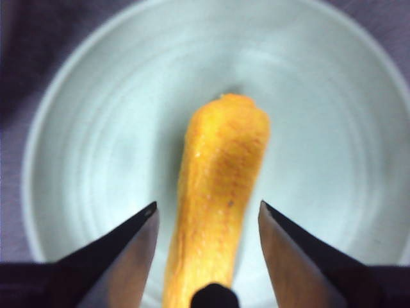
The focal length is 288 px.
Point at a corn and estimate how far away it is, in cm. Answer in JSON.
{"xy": [220, 192], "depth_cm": 13.5}
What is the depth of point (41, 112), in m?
0.138
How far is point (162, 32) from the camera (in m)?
0.147
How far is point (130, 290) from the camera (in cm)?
9.5
